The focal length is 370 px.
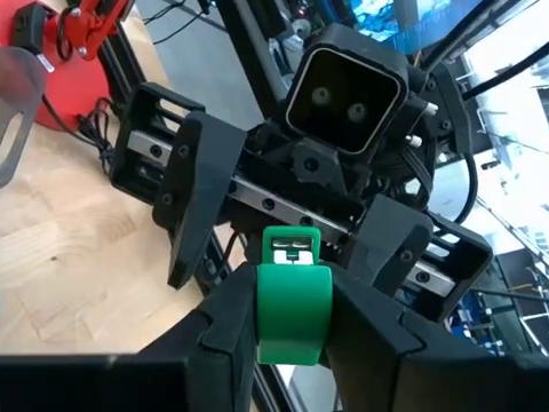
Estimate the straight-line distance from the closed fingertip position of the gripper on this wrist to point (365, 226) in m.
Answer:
0.055

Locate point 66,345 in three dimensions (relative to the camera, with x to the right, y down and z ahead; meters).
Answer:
(-0.182, 0.122, 0.309)

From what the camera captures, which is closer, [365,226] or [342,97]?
[365,226]

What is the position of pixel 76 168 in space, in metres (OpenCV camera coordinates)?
(-0.216, -0.040, 0.388)

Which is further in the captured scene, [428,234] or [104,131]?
[104,131]

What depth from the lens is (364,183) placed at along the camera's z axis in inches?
7.57

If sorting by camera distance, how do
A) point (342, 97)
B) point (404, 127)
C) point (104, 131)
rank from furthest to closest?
point (104, 131) → point (404, 127) → point (342, 97)

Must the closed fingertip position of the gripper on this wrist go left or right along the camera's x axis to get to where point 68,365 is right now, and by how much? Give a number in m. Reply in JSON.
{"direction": "left", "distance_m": 0.023}

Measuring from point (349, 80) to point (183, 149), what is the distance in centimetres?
8.1

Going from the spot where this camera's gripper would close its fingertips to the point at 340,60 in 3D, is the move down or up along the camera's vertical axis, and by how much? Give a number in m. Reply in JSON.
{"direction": "up", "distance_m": 0.085}

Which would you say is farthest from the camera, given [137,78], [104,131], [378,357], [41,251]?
[137,78]

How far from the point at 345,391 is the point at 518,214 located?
499.2cm

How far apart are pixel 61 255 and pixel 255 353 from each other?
31.2cm

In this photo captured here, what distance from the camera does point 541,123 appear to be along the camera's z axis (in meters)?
3.920

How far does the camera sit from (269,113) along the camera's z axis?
78.8 cm

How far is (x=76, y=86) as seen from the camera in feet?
1.281

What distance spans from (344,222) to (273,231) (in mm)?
88

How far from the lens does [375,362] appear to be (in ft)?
0.221

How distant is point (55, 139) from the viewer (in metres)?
0.375

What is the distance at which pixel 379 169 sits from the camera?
0.739 ft

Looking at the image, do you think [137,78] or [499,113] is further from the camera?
[499,113]

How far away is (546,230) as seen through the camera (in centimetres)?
414.2

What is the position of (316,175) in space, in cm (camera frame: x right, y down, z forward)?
(2.0, -1.4, 18.0)

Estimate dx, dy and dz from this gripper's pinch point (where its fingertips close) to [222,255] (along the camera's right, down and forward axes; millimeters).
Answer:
(-83, 55, 449)

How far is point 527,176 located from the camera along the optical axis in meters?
4.159

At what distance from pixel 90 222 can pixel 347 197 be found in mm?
307

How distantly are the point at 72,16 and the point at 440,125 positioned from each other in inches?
14.23
